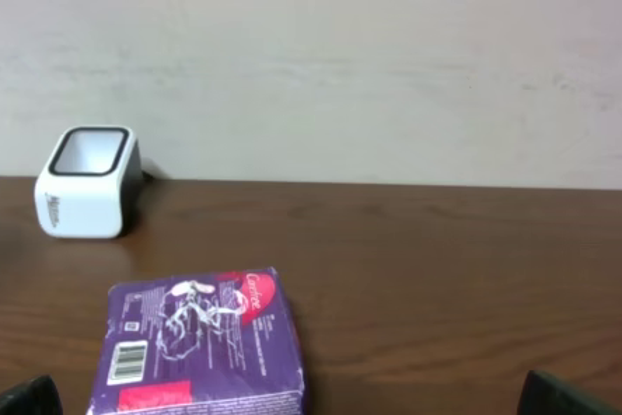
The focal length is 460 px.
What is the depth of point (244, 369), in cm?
23.6
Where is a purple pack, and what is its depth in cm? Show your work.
Pixel: (195, 405)
Opposite edges: (94, 384), (299, 357)
Apparent span = sqrt((299 - 94)^2 + (384 - 357)^2) = 207 px
True span ≈ 10.7 cm
Depth = focal length * true span / apparent span = 460 * 10.7 / 207 = 23.8 cm
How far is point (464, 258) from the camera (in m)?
0.44
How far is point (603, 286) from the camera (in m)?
0.41
